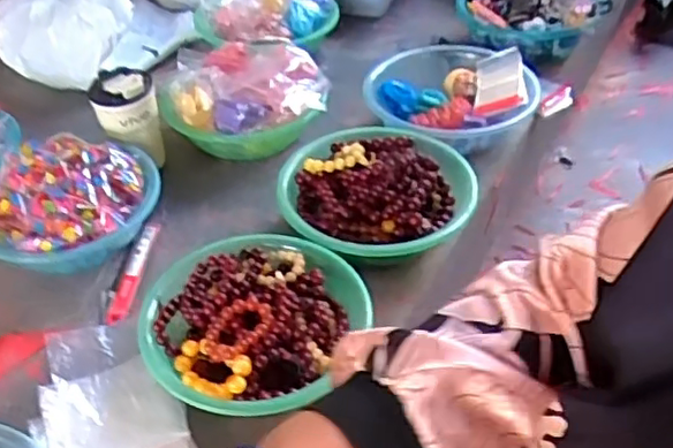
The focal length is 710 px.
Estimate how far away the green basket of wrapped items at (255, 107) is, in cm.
104.1
